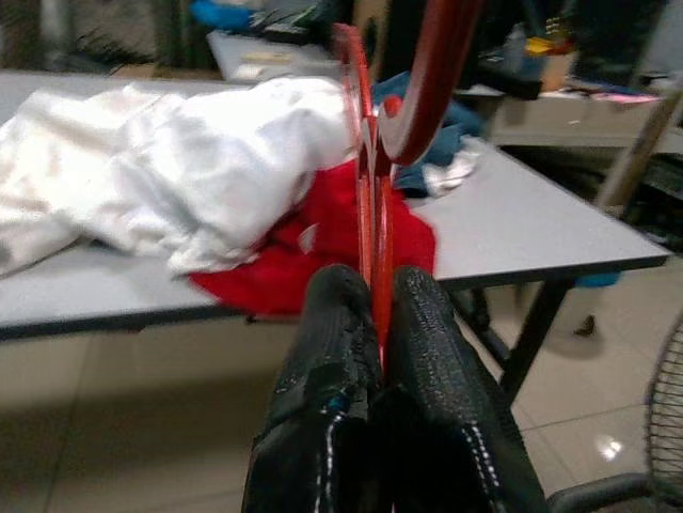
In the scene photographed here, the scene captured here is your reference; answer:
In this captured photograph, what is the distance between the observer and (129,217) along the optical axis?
349 mm

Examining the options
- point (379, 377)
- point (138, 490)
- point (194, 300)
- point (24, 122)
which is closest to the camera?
point (379, 377)

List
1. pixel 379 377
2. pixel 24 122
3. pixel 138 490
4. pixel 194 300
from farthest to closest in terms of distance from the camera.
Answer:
pixel 138 490 → pixel 24 122 → pixel 194 300 → pixel 379 377

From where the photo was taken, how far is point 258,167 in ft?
1.055

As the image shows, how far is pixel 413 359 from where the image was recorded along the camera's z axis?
0.065m

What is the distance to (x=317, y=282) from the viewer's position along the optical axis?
0.080 m

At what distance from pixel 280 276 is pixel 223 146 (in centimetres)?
10.7

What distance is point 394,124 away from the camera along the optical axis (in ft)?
0.223

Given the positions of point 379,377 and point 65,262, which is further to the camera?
point 65,262

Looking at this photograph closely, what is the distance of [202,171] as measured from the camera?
1.063 feet

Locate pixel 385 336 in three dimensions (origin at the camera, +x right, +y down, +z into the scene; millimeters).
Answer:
(8, 15, 76)

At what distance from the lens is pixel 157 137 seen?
0.372m

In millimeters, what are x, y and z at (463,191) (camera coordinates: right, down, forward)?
(164, -78, 560)

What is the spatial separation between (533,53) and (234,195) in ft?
3.962

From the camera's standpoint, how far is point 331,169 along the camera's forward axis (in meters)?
0.339

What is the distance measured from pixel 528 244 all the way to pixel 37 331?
43.5cm

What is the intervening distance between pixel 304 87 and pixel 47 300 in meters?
0.301

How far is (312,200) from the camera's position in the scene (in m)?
0.336

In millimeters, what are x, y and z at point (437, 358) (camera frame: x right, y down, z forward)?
(15, 16, 64)

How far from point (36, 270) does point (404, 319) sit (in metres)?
0.342

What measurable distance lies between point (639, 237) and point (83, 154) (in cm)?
60.2

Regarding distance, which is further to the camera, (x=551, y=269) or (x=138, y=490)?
(x=138, y=490)

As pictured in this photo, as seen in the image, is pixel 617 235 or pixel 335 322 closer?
pixel 335 322
